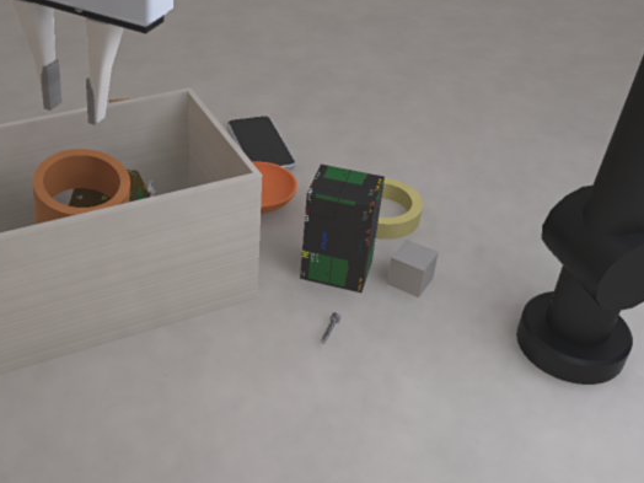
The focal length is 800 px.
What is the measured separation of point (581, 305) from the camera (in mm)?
820

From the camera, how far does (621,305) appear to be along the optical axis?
796mm

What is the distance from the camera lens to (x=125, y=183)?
797mm

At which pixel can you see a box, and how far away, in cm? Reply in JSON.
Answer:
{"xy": [341, 227], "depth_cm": 88.6}

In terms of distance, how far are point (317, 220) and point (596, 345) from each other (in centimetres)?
31.4

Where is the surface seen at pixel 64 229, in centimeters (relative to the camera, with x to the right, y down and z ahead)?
(-23.9, -1.1, 73.0)

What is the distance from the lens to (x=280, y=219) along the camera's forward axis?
40.71 inches

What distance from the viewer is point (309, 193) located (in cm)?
86.8

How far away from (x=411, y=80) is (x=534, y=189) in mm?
336

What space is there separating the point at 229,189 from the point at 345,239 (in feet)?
0.522

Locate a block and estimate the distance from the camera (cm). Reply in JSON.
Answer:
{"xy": [412, 268], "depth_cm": 92.0}

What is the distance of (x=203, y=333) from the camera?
0.864 meters

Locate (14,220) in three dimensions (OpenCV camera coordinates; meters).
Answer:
(-0.363, -0.024, 0.921)

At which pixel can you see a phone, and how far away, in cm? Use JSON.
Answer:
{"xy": [261, 141], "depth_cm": 116.1}

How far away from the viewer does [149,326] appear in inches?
33.76

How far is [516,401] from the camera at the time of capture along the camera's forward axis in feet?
2.723

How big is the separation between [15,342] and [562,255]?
0.547 metres
